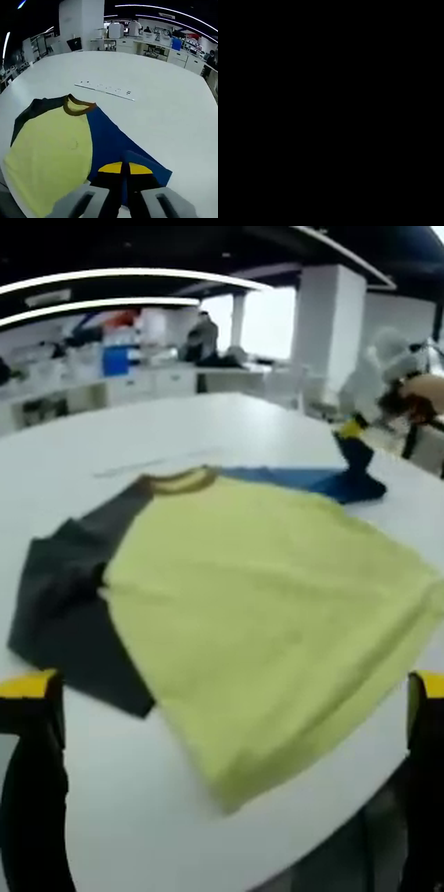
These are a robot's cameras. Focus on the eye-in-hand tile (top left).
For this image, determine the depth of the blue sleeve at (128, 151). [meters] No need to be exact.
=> It's roughly 0.12 m from the lens.
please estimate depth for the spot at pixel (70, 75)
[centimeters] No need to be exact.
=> 53 cm or so.
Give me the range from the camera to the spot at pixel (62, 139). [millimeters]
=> Maybe 248 mm.
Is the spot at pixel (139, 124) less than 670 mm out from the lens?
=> yes
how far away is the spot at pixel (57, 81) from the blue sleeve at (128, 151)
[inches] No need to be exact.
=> Straight line: 22 in.
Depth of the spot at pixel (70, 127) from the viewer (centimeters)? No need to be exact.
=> Roughly 27 cm.
